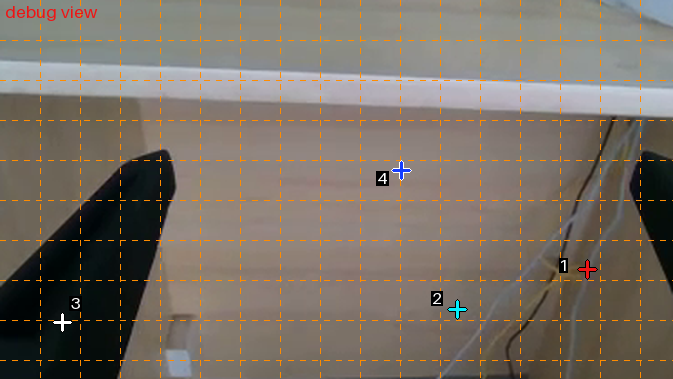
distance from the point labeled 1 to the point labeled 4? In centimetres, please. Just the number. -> 38.4
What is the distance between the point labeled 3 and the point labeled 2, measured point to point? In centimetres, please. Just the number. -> 110.5
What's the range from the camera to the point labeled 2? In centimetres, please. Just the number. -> 113.3
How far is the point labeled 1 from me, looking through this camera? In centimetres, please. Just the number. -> 100.8
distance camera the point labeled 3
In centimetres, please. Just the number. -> 8.4
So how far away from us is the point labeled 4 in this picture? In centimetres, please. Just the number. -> 92.5
